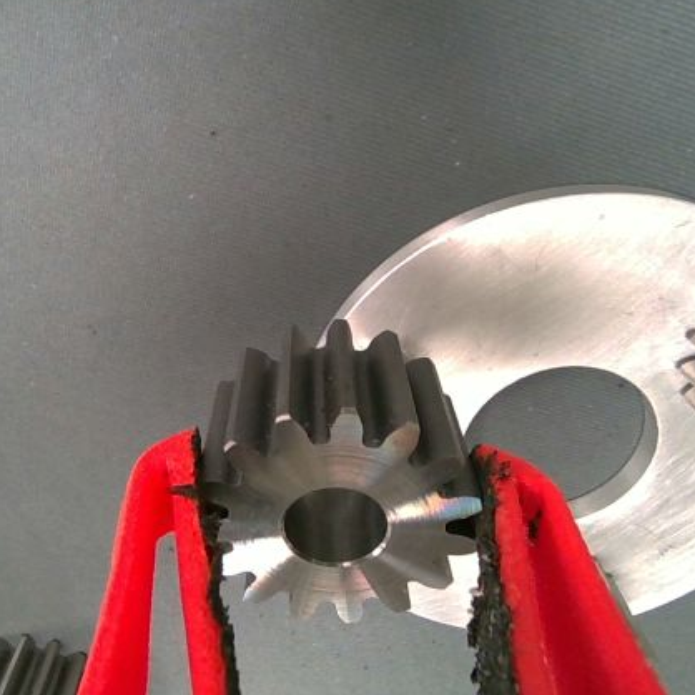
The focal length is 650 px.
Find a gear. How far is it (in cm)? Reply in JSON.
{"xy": [338, 473], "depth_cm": 8.6}
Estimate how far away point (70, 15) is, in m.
0.141
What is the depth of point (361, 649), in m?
0.222
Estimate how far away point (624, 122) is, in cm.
14.6
